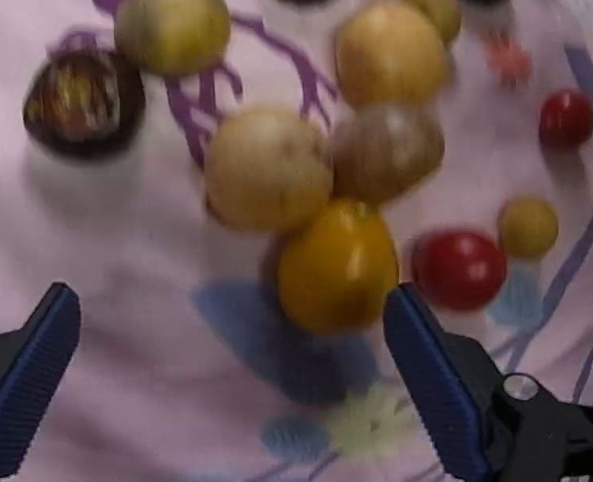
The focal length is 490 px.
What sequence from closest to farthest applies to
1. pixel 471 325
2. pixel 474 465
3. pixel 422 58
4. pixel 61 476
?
pixel 474 465, pixel 61 476, pixel 422 58, pixel 471 325

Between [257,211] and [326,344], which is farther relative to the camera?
[326,344]

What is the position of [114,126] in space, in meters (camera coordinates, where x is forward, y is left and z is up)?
(0.144, 0.058, 0.036)

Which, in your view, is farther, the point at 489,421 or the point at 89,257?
the point at 89,257

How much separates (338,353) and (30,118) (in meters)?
0.134

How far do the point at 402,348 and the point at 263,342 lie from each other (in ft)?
0.208

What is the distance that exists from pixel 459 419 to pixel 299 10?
0.165m

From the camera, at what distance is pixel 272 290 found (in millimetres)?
169

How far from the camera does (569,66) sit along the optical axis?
225 mm

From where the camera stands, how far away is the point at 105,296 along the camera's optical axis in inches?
6.05

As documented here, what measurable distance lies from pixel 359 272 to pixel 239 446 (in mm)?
74

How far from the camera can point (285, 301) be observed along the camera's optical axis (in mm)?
152

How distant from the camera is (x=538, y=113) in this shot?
213 millimetres

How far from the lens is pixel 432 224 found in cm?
18.8

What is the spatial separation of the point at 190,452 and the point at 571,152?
0.217m

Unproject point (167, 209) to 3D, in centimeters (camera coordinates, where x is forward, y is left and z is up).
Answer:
(16.3, 4.4, 1.0)

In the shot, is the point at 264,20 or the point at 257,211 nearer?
the point at 257,211

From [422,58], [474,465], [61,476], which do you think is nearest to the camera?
[474,465]

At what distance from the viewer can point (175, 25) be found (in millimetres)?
145

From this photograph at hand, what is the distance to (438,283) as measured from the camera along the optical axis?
0.167 metres

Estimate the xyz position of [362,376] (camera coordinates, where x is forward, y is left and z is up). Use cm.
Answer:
(17.4, -2.5, -5.0)

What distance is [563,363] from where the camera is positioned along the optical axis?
0.199 meters

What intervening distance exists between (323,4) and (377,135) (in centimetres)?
7.5
